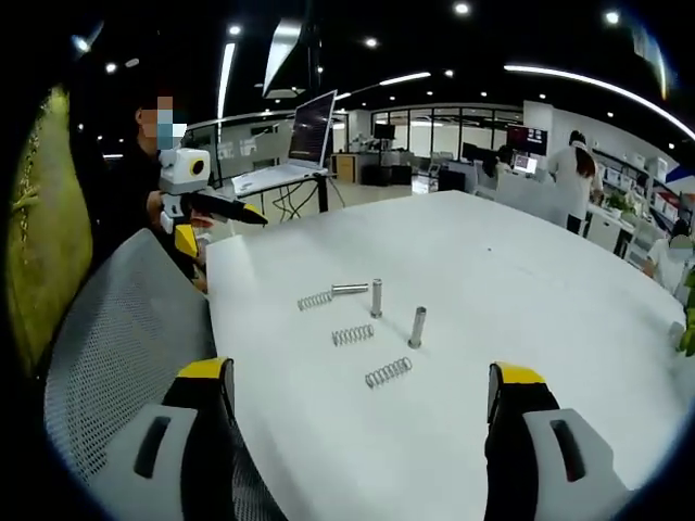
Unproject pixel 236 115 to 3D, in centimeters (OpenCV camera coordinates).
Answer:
(-313.6, -391.2, 446.9)

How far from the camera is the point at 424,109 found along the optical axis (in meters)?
4.930

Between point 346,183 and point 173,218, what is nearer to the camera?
point 173,218

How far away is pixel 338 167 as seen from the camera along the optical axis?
5.050 m

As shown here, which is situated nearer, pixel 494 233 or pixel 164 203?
pixel 164 203

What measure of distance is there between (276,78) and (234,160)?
546.3cm

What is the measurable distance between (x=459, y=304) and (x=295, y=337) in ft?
0.822

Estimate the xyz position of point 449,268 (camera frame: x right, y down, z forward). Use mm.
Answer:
(184, 7, 431)

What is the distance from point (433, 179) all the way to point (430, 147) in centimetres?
109.4

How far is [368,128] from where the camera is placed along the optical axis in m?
5.446

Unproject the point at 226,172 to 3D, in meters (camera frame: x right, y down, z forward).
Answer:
(-3.264, -2.346, 4.785)

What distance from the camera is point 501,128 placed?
4227 millimetres

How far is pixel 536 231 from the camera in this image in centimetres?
63.8

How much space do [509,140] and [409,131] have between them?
3.445m

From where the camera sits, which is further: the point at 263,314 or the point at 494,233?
the point at 494,233

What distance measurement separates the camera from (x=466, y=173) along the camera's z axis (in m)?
4.223

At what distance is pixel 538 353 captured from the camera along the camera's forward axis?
9.00 inches

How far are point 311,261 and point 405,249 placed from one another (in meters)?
0.208

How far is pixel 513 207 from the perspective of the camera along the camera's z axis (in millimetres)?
991

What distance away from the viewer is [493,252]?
1.620ft

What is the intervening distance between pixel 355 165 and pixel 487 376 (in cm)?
513.4

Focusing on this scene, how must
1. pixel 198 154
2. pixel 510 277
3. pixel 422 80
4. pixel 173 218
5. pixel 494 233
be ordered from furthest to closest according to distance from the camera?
pixel 422 80 > pixel 494 233 > pixel 510 277 > pixel 198 154 > pixel 173 218

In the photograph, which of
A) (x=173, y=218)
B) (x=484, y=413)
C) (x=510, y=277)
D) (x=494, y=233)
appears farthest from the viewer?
(x=494, y=233)
